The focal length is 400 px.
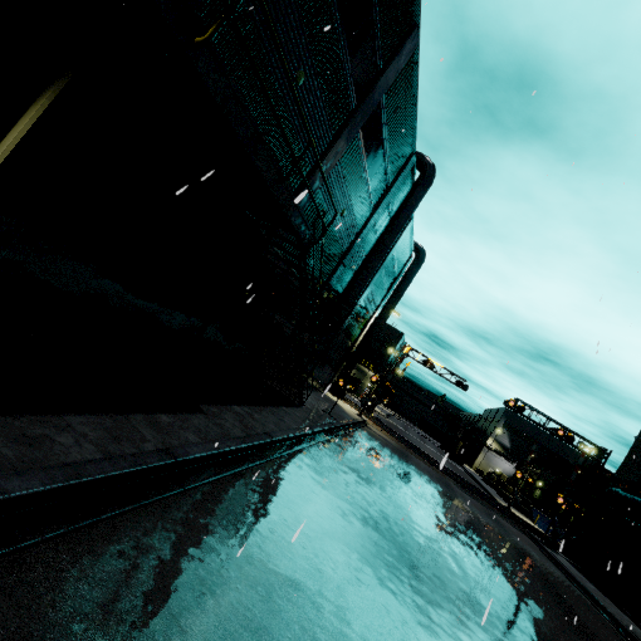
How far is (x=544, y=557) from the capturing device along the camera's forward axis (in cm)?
2662

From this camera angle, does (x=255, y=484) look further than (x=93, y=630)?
Yes

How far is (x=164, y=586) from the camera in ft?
14.6

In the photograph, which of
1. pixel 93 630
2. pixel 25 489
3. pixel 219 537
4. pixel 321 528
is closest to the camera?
pixel 93 630

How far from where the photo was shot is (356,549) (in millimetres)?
8590

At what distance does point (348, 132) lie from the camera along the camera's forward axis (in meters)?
14.4

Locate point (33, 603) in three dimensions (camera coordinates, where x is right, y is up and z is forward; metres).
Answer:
(-2.33, -2.28, 3.43)

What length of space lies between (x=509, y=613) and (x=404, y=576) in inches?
177

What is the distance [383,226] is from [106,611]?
24496 mm

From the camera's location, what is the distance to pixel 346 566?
7601mm

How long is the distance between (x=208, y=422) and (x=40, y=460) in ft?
15.6

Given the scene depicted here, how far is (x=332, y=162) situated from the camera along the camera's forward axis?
48.0 ft

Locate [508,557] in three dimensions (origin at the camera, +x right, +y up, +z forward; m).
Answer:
(8.47, -10.55, 18.57)

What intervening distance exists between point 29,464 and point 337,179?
14.4 m

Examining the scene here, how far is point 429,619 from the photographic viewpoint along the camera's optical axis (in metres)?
7.72

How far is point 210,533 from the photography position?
19.3ft

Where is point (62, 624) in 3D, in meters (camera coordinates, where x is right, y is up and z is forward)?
(-2.09, -2.44, 3.43)

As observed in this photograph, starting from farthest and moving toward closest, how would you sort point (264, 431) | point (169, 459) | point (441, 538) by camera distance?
point (441, 538), point (264, 431), point (169, 459)

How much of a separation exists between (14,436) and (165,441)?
2.56 metres

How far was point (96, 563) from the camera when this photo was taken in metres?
4.18

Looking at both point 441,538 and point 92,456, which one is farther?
point 441,538

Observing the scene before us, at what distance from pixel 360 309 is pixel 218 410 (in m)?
22.3

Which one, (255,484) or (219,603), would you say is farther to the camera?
(255,484)
